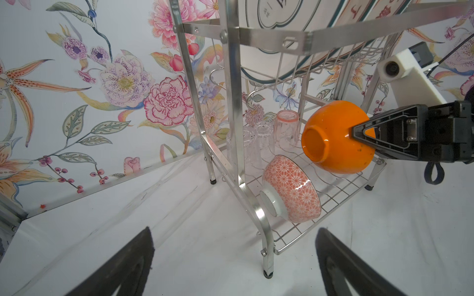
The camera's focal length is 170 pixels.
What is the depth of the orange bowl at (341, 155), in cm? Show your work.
Actual size ≈ 10.4 cm
Edges: (330, 103), (343, 173)
Apparent size = √((343 - 330)² + (173 - 103)²) = 71 px
Distance = focal length × actual size / apparent size = 170 × 10.4 / 71 = 24.9 cm
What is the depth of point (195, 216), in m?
0.376
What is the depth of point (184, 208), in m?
0.393
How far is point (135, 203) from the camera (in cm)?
41.2
